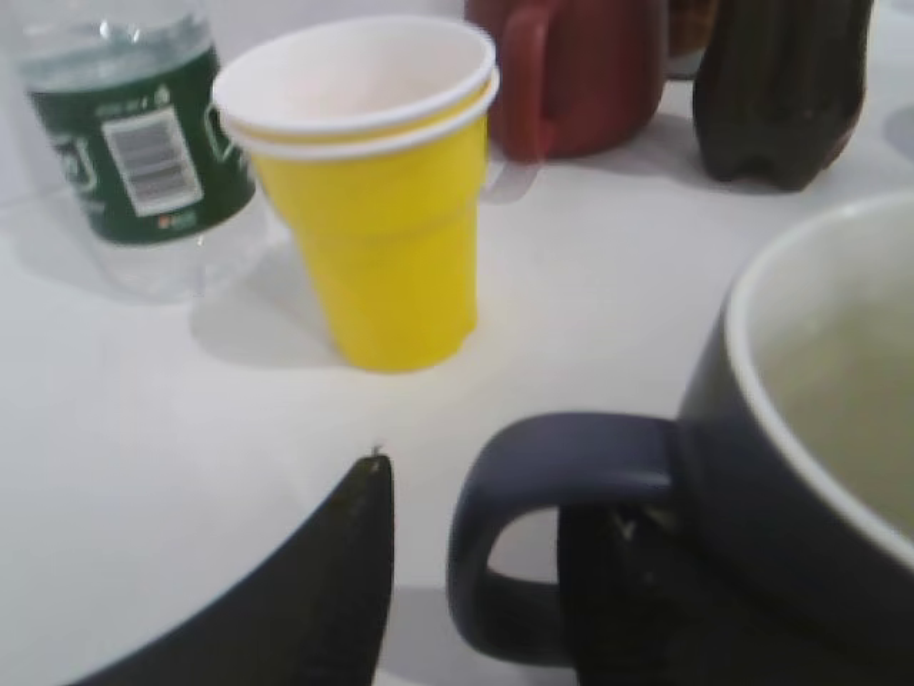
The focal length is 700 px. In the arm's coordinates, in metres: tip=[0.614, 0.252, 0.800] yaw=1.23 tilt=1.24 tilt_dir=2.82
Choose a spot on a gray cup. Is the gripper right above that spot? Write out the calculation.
Gray cup: at (800, 473)
Spot straight below the gripper: (484, 644)
Gap right in the image ≈ 0.037 m
Gap up in the image ≈ -0.022 m (measured in the arm's xy plane; from this camera angle, the point appears above the landing spot)
Image right, in the arm's axes = (cos(yaw), sin(yaw)) = (cos(1.23), sin(1.23)) = (0.334, 0.942)
Image up, in the arm's axes = (-sin(yaw), cos(yaw)) = (-0.942, 0.334)
Move = gap right * image right + gap up * image up = 0.037 * (0.334, 0.942) + (-0.022) * (-0.942, 0.334) = (0.033, 0.028) m
Goal = tip + move = (0.614, 0.252) + (0.033, 0.028) = (0.647, 0.280) m
Length of the move = sqrt(0.033^2 + 0.028^2) = 0.043 m
Lined up (within 0.02 m)? 0.043 >= 0.02, so no
